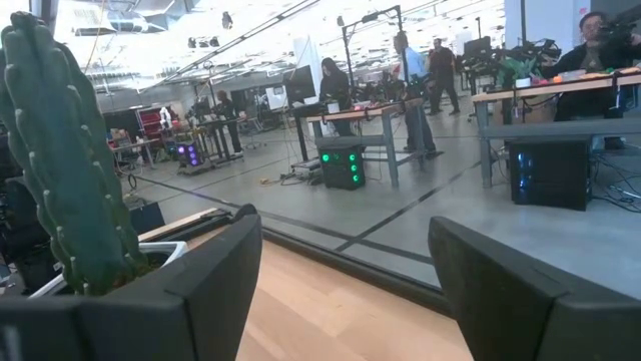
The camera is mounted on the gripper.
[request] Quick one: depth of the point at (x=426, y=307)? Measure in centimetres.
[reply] About 36.4 centimetres
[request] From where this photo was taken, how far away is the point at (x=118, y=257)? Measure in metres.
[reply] About 0.277 metres
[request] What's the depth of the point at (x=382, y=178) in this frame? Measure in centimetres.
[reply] About 369.9 centimetres
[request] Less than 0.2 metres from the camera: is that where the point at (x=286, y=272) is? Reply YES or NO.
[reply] NO
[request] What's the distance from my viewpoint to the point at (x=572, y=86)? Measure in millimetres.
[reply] About 2212 millimetres
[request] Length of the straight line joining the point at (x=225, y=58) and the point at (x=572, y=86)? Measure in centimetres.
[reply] About 394.2 centimetres
